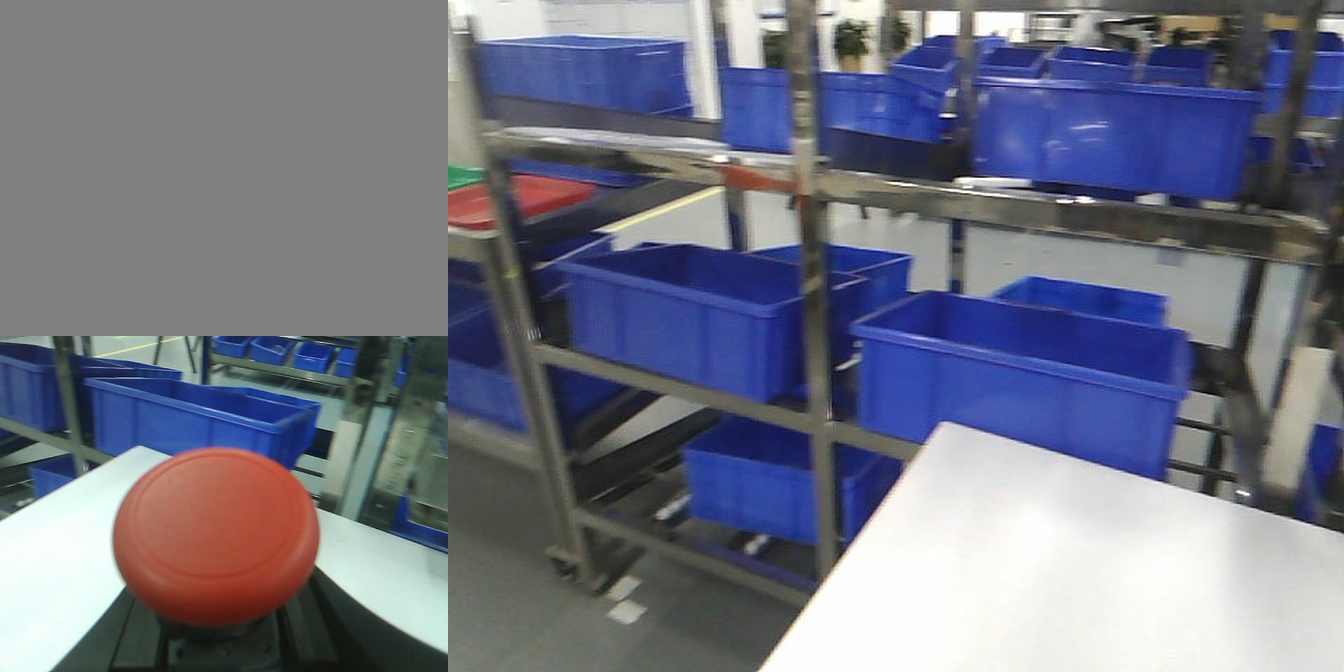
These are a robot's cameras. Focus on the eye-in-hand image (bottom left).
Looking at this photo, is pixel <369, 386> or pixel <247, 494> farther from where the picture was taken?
pixel <369, 386>
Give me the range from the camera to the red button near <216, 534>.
approx. 7 cm
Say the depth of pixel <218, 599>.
approx. 6 cm
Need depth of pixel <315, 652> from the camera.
approx. 8 cm
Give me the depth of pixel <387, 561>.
approx. 53 cm
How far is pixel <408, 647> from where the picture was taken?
approx. 7 cm
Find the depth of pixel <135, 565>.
approx. 7 cm
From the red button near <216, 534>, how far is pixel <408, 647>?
approx. 4 cm
